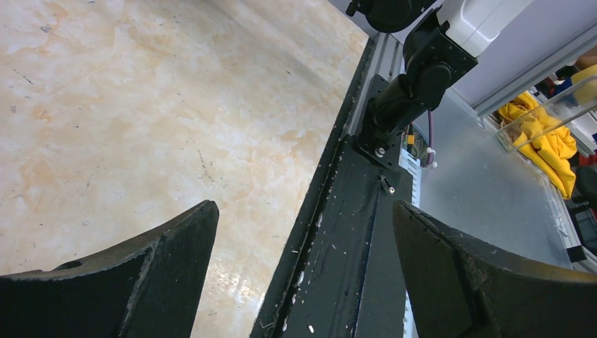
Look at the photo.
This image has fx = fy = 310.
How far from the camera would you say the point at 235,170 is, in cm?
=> 28.1 cm
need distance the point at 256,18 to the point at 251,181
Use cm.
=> 26.5 cm
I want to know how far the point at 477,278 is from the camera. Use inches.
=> 2.9 in
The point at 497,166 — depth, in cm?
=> 61.0 cm
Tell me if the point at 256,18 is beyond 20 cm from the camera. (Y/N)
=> Y
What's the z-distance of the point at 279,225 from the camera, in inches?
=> 10.9 in
